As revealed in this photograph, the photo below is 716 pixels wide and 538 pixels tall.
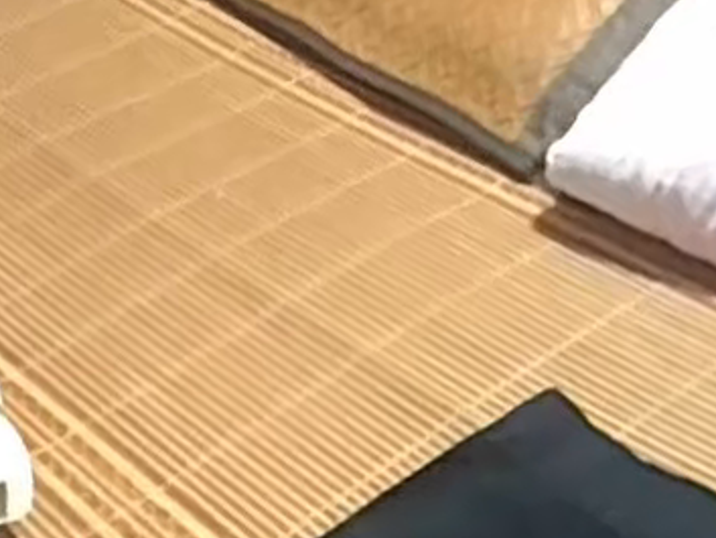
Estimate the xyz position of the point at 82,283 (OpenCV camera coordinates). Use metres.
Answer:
(-0.167, 0.009, 0.875)

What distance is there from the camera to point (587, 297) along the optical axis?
0.821 metres

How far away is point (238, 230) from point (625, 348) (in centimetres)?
25.9

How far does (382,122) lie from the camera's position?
0.996 metres

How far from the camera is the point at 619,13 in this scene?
0.956m

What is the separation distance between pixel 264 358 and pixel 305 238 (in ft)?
0.386

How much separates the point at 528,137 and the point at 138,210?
0.254 metres

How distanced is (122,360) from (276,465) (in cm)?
13.2

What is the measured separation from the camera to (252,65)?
3.541 ft

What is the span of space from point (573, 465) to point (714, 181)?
0.675ft

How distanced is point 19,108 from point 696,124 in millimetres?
498

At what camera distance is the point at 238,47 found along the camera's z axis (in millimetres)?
1103

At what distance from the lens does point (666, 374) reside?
0.758 metres

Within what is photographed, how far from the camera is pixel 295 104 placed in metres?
1.028

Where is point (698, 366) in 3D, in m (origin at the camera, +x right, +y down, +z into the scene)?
(0.176, 0.050, 0.762)

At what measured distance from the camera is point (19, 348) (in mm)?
827

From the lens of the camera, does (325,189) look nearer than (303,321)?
No

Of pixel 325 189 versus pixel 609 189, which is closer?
pixel 609 189

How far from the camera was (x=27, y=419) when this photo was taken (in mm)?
772

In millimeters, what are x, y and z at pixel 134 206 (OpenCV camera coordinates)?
(-145, -41, 939)
